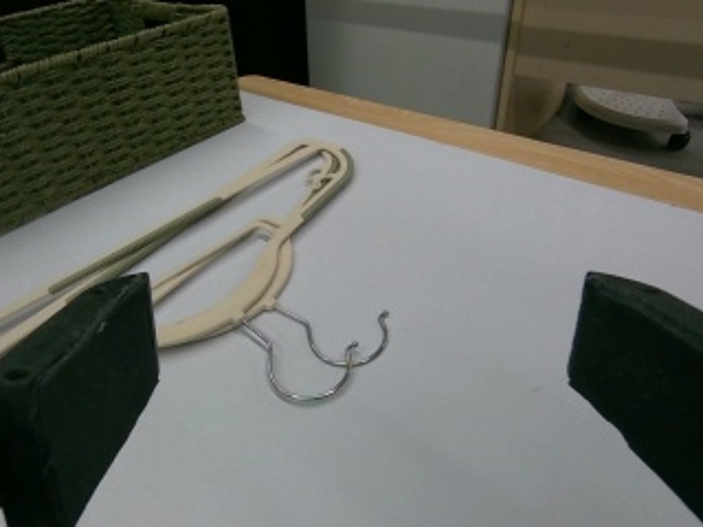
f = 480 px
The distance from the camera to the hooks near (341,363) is 27.2cm.
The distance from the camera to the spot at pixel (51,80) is 37.5cm.
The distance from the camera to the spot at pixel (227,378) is 26.7cm.
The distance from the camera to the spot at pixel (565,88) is 188.9cm.
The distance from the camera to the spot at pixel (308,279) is 32.9cm.
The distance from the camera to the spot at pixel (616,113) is 166.4cm.
